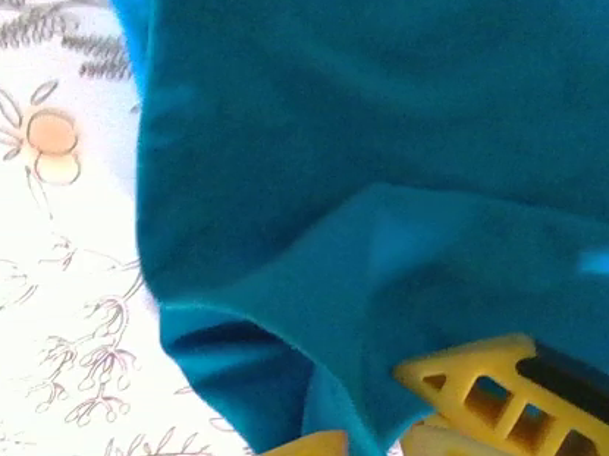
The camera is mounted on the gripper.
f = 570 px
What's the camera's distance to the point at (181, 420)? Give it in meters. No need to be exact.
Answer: It's 0.17 m away.
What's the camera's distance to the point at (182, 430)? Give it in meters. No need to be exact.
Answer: It's 0.17 m away.
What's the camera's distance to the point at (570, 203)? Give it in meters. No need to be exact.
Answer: It's 0.18 m away.
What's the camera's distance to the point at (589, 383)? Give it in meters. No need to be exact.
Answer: It's 0.12 m away.
